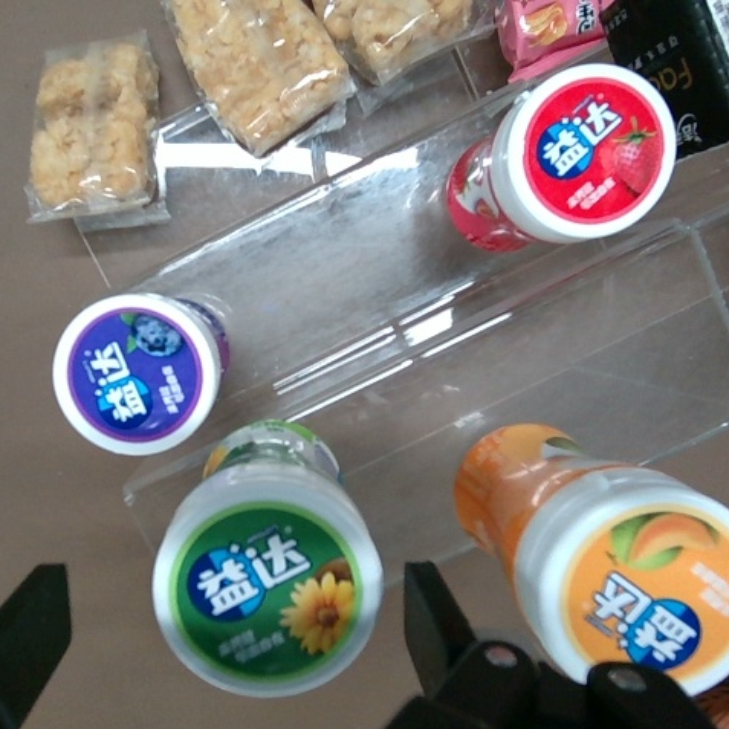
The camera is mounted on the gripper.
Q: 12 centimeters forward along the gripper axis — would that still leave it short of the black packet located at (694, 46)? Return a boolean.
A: false
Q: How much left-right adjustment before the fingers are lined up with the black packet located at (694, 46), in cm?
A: 16.2 centimeters right, approximately.
